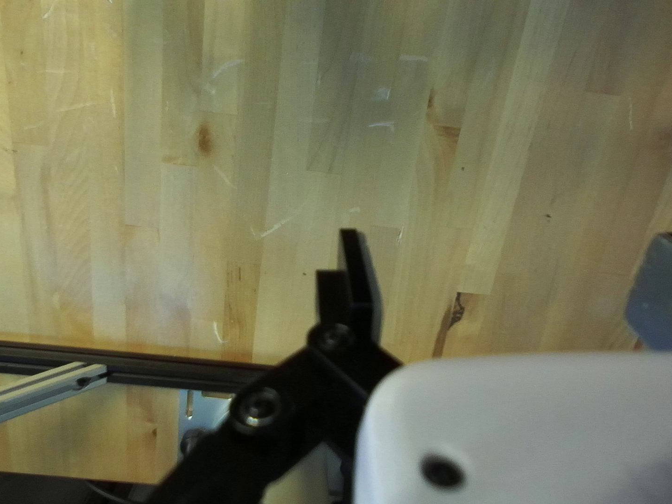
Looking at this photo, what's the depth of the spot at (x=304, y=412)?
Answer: 10 centimetres, roughly.
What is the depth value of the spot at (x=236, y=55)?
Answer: It's 35 centimetres away.
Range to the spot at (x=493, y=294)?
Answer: Looks like 43 centimetres.
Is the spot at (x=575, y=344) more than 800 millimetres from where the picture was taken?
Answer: No
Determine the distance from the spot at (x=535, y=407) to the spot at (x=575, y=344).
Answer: About 43 centimetres apart.
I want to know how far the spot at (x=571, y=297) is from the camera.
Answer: Approximately 44 centimetres.
